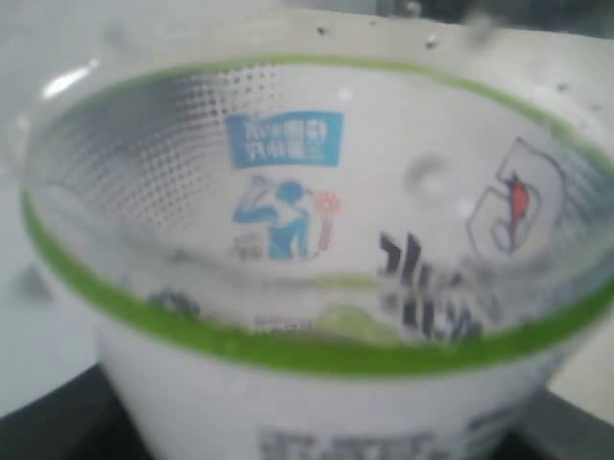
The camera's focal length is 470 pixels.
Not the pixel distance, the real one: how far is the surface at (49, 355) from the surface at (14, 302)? Roughly 44mm.
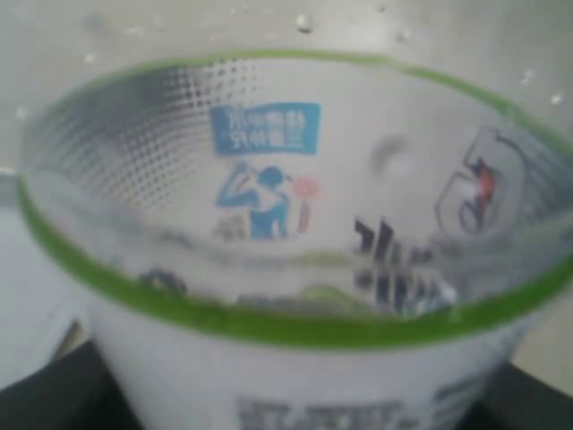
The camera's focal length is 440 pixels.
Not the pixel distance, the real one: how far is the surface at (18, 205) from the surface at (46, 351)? Roughly 101mm.
